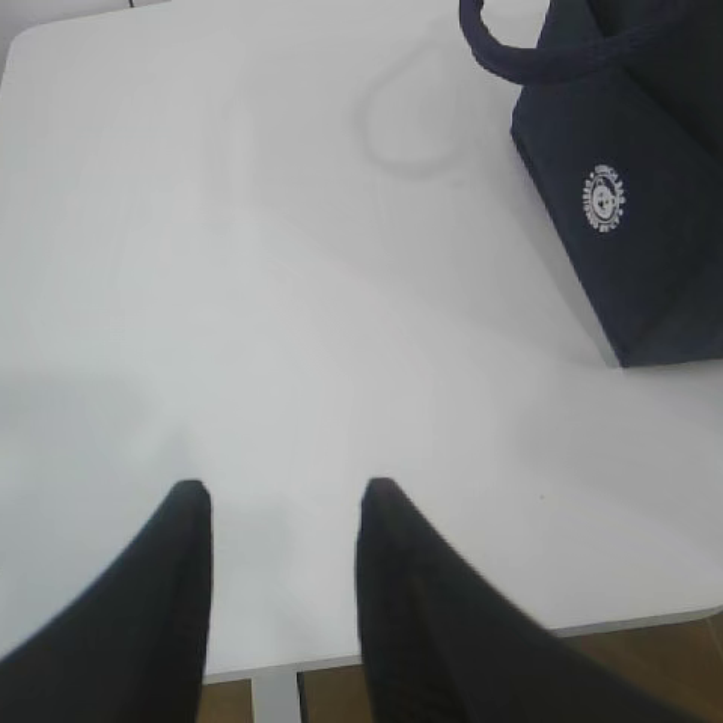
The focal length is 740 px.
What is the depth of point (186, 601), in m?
0.093
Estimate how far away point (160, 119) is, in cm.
59.2
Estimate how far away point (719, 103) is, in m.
0.295
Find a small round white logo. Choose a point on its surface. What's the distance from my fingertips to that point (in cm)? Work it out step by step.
Where the fingertips would meet: pixel (285, 555), depth ≈ 12.0 cm
Small round white logo: pixel (603, 198), depth ≈ 38.8 cm
Forward = object depth − fingertip depth = 38.8 − 12.0 = 26.8 cm
Right of the fingertips ≈ 17.1 cm
Down from the fingertips ≈ -10.8 cm
Distance = √(forward² + right² + down²) = √(26.8² + 17.1² + (-10.8)²) = 33.6 cm
